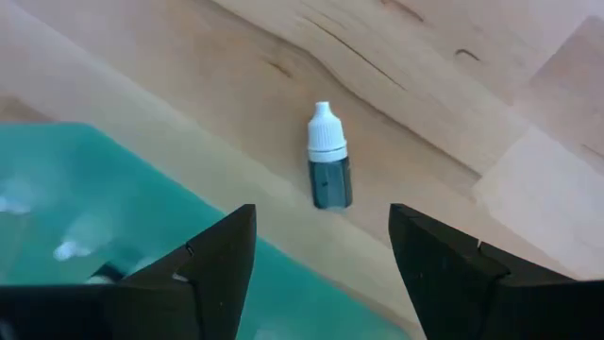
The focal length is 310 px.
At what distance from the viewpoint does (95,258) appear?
0.616 feet

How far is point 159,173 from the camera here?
0.535 ft

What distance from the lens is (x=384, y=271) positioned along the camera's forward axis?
167 millimetres

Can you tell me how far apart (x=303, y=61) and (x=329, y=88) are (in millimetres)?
17

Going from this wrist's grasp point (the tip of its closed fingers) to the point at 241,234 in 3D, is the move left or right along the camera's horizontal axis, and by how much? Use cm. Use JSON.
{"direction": "left", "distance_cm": 2.6}

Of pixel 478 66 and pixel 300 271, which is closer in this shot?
pixel 478 66

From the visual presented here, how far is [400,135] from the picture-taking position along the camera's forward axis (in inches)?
5.63

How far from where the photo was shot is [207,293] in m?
0.060

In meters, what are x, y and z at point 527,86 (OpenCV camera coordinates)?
(0.098, -0.035, 0.130)

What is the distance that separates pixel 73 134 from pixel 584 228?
0.256 m

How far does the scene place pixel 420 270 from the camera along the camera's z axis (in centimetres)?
8.6

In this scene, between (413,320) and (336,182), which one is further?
(413,320)

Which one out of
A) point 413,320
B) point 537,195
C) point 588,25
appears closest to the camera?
point 588,25

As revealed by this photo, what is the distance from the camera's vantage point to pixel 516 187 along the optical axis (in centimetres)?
14.4

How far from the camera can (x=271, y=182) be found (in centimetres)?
15.8

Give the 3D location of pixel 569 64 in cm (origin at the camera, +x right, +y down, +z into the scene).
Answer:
(11.2, -4.3, 12.6)

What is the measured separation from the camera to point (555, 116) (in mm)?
133

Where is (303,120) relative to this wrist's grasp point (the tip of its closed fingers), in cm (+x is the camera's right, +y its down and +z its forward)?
(-0.9, -4.1, 3.7)

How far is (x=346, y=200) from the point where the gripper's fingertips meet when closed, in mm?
32

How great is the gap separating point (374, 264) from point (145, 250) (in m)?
0.130

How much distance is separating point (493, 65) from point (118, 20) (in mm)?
169

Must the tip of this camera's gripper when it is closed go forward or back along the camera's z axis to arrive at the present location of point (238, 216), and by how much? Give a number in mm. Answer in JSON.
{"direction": "back", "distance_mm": 18}

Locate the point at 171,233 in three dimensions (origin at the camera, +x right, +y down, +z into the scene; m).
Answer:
(-0.073, 0.037, 0.174)

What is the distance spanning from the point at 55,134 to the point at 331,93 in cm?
13.5

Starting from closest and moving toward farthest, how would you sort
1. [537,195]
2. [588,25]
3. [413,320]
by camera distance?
[588,25]
[537,195]
[413,320]

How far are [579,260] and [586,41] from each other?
105mm
